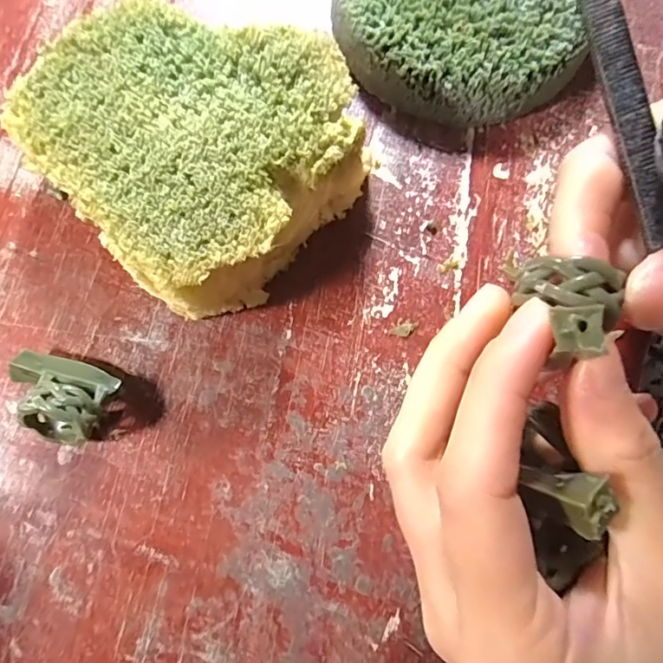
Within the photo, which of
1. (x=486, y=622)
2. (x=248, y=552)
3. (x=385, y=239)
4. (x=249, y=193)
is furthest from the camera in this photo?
(x=385, y=239)

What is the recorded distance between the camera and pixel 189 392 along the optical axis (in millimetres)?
180

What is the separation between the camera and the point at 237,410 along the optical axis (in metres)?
0.18

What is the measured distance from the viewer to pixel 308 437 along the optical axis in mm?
179

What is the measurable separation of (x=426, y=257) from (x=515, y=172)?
0.05 metres

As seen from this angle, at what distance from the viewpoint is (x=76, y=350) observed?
18.1 cm

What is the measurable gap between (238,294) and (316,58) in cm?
8.3

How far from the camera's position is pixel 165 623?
0.17m

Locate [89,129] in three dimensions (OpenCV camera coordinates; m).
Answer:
(-0.078, -0.065, 0.152)

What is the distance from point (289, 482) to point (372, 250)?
3.68 inches

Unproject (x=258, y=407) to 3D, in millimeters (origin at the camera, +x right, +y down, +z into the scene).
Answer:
(-27, 28, 180)

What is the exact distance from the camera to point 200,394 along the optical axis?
0.18 meters

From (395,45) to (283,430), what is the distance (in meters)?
0.15

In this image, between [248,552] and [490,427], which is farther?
[248,552]

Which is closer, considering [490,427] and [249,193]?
[490,427]

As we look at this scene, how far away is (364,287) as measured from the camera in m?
0.19

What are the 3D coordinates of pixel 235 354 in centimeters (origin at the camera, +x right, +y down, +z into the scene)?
(-3.7, 0.8, 18.3)

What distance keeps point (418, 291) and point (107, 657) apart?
169 mm

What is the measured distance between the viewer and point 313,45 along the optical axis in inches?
6.22

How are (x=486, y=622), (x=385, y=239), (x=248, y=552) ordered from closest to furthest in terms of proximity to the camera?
1. (x=486, y=622)
2. (x=248, y=552)
3. (x=385, y=239)

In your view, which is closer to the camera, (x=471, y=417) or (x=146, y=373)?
(x=471, y=417)

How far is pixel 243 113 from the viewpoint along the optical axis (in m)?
0.16

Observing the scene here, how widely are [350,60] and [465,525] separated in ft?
0.59
